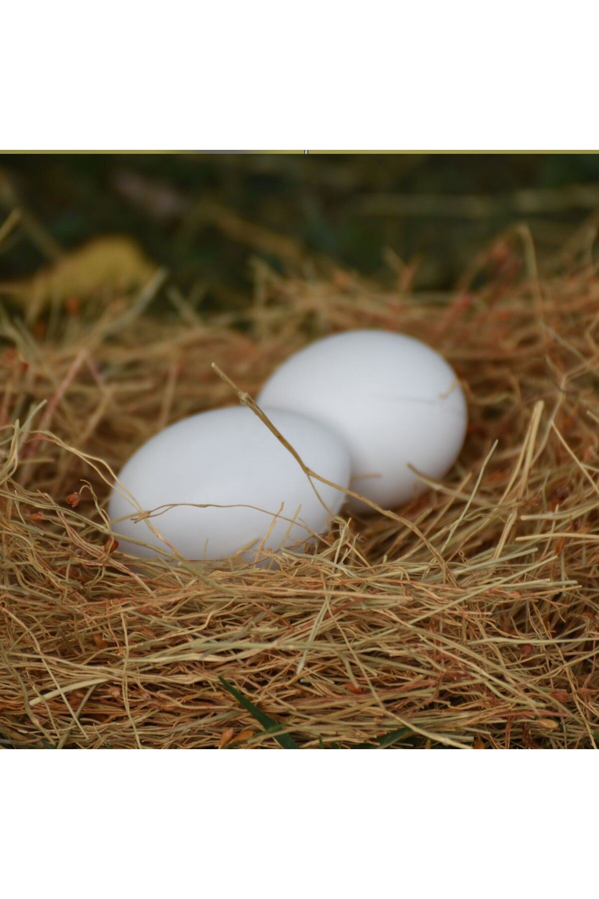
Along whichever side is longest, how long is the white egg @ (231, 484)?
6 cm
Judging by the image, how wide do you think the white egg @ (231, 484) is?
4 cm
distance from the green grass blade @ (261, 717) to the white egg @ (231, 484)?
6 cm
